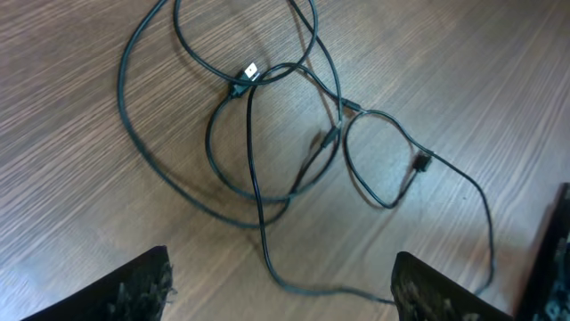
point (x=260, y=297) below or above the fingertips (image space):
Below
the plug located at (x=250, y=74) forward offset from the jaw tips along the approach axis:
17.5 cm
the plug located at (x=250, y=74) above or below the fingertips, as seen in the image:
Above
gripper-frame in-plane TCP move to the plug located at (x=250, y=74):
Left by 2.8 cm, then up by 3.2 cm
